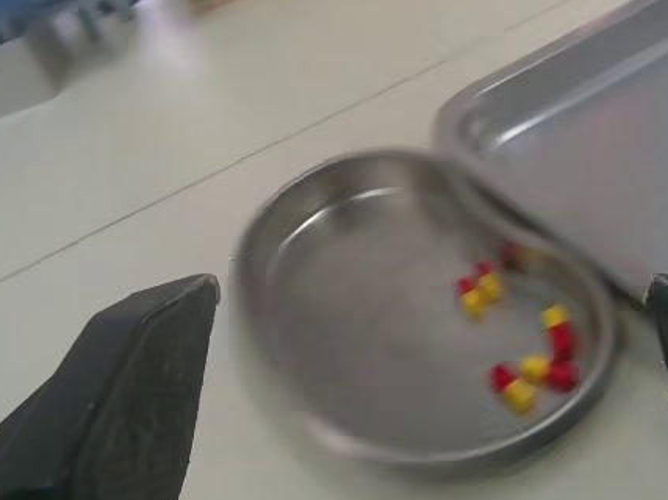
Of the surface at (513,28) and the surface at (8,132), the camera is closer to the surface at (513,28).
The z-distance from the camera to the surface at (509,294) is 230mm.
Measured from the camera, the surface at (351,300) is 259mm away.
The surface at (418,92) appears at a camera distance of 364mm.
